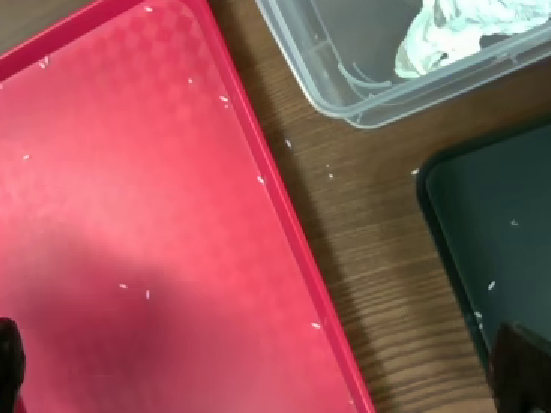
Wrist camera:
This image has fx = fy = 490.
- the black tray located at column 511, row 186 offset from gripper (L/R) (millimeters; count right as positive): 167
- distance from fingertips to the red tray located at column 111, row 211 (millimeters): 316
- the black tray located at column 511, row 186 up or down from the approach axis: down
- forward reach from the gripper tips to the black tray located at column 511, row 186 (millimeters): 214
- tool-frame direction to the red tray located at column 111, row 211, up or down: down
